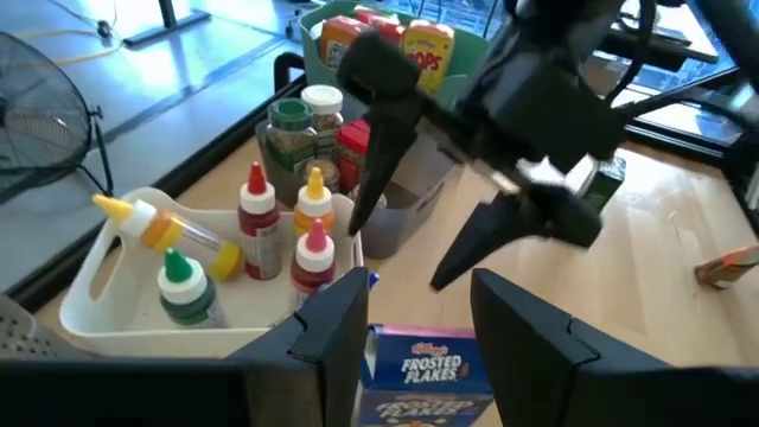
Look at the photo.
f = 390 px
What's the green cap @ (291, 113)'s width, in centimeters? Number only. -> 4.3
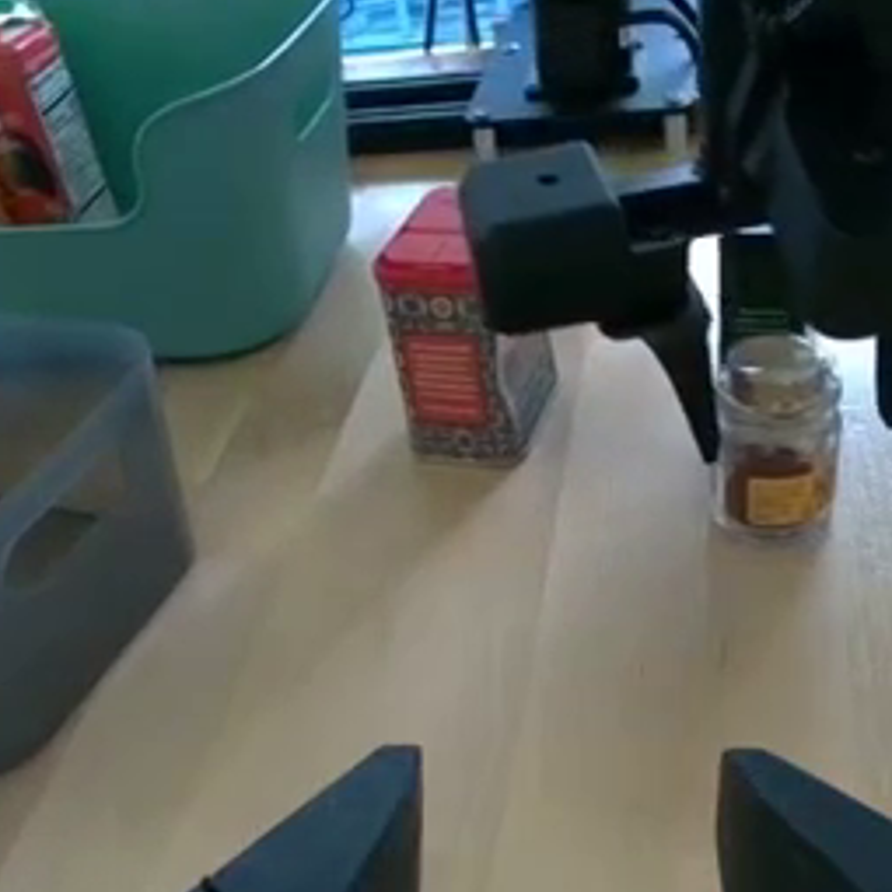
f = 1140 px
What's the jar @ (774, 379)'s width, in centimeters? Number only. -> 3.7
